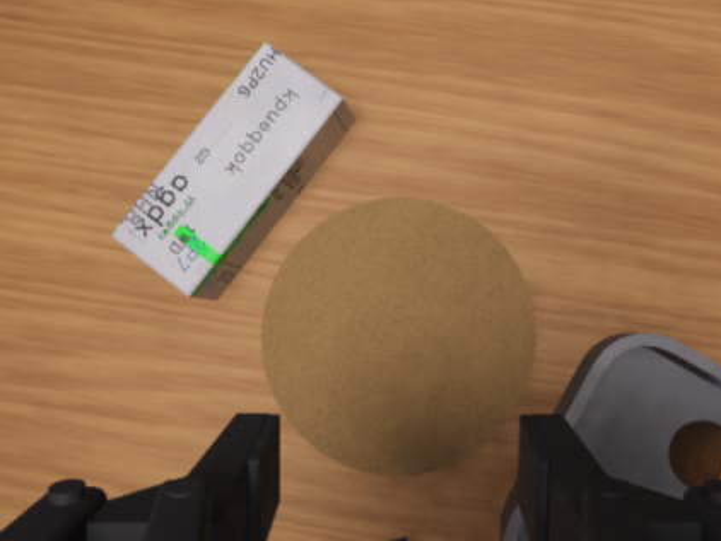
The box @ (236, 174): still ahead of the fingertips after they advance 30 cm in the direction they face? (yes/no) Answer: no
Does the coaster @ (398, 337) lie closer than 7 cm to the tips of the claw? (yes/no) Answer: no
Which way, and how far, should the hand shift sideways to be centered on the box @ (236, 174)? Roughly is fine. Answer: left: 6 cm
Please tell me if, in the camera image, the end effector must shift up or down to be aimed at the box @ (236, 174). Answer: up
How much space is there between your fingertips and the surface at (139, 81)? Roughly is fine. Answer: 22 cm
